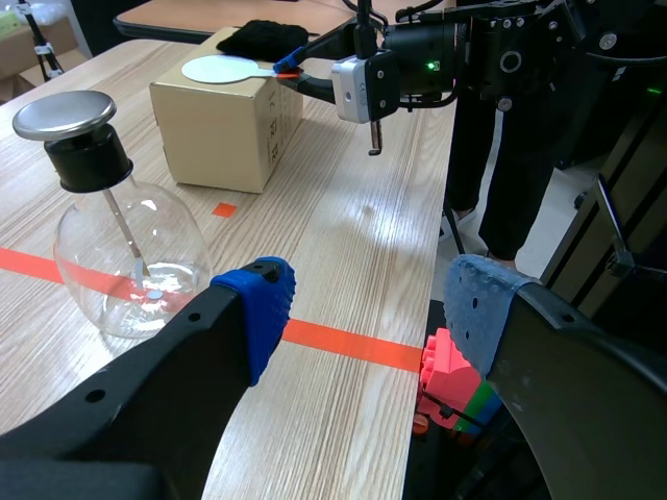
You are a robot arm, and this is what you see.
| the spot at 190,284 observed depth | 292 millimeters. |
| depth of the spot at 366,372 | 286 millimeters. |
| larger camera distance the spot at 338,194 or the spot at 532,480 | The spot at 338,194. |
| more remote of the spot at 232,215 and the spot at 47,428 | The spot at 232,215. |
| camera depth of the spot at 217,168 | 405 millimeters. |
